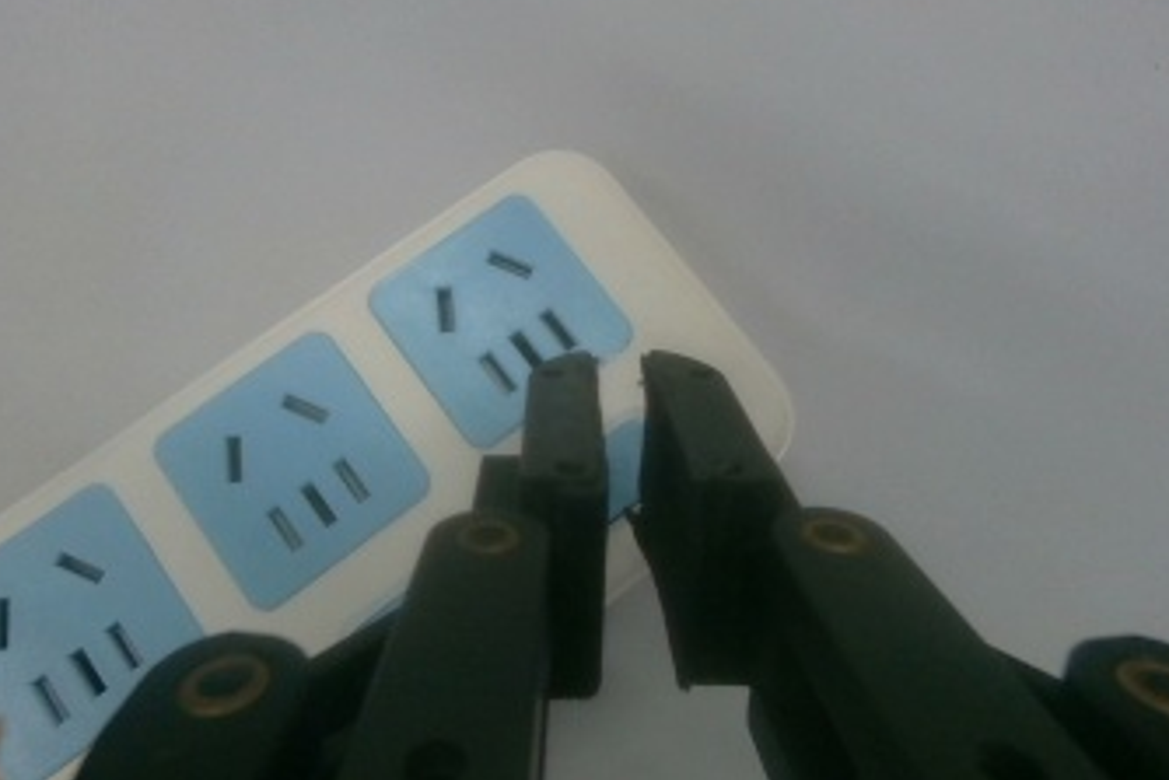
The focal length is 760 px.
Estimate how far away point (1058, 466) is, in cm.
15.9
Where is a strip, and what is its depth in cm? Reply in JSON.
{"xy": [285, 470], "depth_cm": 12.3}
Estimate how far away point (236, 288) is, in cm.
16.0
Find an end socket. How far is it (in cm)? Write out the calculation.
Pixel: (498, 316)
Edge pixels: (421, 376), (578, 258)
Size in pixels = √((578 − 421)² + (376 − 258)²) = 196 px
Physical size ≈ 3.4 cm
Distance from the camera = focal length × physical size / size in pixels = 760 × 3.4 / 196 = 13.2 cm
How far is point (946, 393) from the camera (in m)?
0.162
